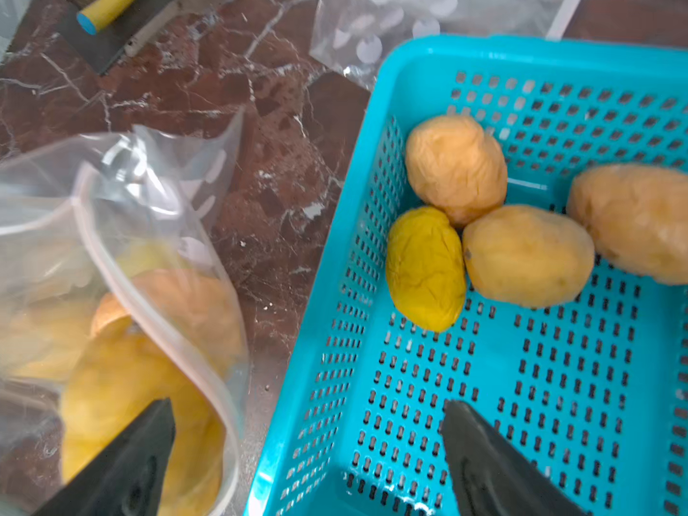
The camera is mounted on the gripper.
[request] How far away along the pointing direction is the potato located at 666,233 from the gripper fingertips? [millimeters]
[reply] About 118 millimeters, forward only.
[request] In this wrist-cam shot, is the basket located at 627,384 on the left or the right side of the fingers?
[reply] Right, that's it.
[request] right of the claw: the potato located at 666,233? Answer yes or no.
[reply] Yes.
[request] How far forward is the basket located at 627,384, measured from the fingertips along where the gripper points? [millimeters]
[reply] That'd be 100 millimeters.
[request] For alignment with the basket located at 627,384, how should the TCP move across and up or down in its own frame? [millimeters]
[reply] You'd move 227 millimeters right and 107 millimeters down.
